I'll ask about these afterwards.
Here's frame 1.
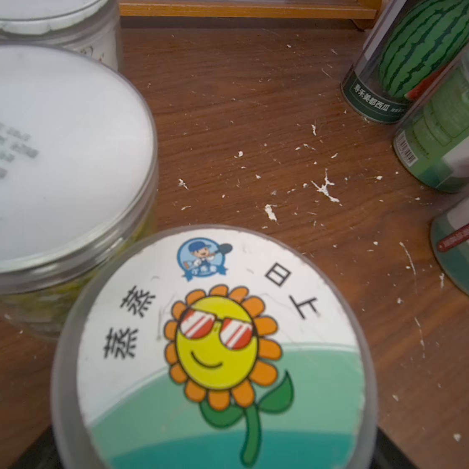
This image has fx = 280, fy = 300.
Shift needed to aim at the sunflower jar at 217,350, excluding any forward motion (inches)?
0.1 right, 1.4 up

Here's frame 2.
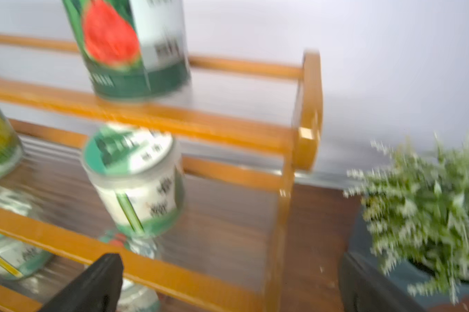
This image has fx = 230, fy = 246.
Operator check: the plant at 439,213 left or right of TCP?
right

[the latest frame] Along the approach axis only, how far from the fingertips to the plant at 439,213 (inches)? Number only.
4.2

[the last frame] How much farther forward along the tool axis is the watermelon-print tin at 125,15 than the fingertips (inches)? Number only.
3.2

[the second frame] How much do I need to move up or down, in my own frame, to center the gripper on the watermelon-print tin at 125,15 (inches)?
3.4 up

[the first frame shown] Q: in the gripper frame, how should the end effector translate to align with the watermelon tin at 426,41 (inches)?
6.8 right, 4.7 up

